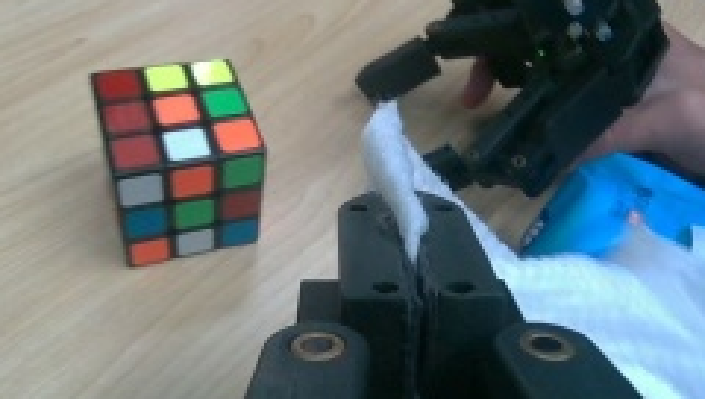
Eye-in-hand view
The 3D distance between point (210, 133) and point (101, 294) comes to 79 millimeters.
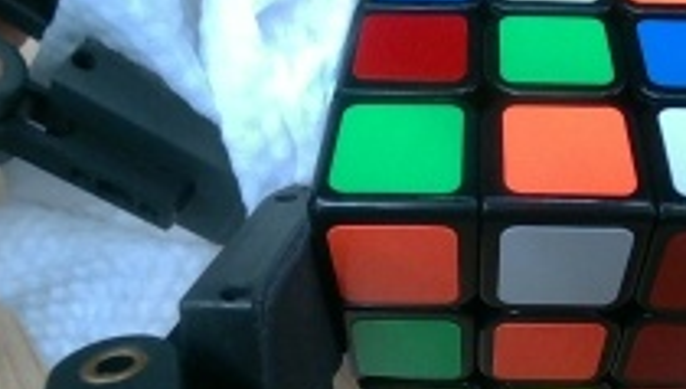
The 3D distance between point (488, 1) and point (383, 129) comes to 26 millimeters.
